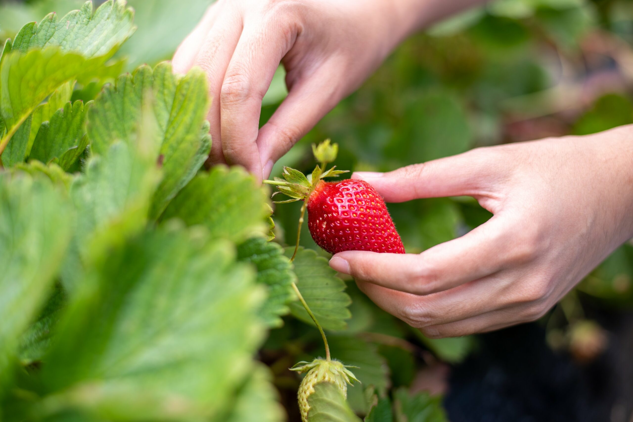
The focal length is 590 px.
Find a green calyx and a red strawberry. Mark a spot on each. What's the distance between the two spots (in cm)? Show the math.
Green calyx: pixel (310, 181), depth: about 18.2 cm
Red strawberry: pixel (340, 208), depth: about 17.7 cm
Offset across the image: about 1.2 cm
Depth offset = 18.2 - 17.7 = 0.5 cm
Distance = sqrt(offset across the image^2 + depth offset^2) = sqrt(1.2^2 + 0.5^2) = 1.3 cm
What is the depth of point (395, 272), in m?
0.168
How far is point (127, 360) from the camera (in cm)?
10.6
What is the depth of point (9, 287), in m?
0.110
